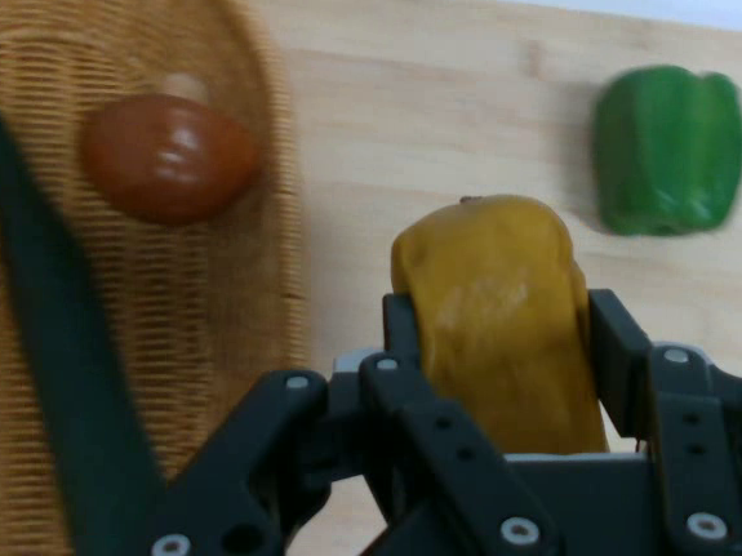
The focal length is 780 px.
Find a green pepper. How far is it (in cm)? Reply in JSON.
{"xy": [670, 150], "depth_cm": 36.8}
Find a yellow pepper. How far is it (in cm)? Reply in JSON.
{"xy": [510, 317], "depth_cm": 17.9}
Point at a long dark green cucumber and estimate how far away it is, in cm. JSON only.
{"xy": [56, 351], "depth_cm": 32.0}
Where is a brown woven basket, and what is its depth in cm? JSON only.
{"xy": [252, 130], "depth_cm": 36.0}
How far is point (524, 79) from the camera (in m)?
0.436
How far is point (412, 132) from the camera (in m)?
0.423
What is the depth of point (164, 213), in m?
0.353
